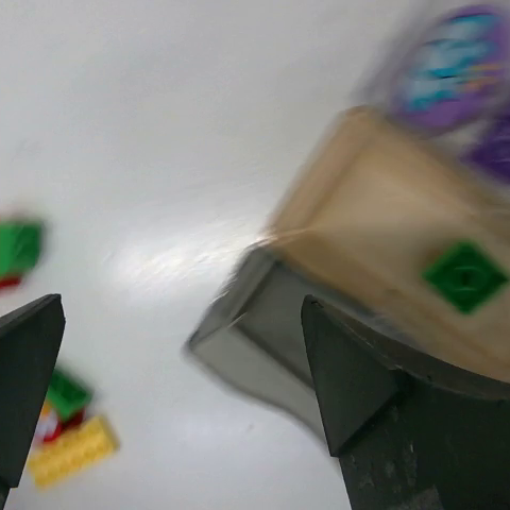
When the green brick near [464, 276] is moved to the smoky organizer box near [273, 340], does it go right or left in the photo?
left
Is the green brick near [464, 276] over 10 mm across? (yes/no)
yes
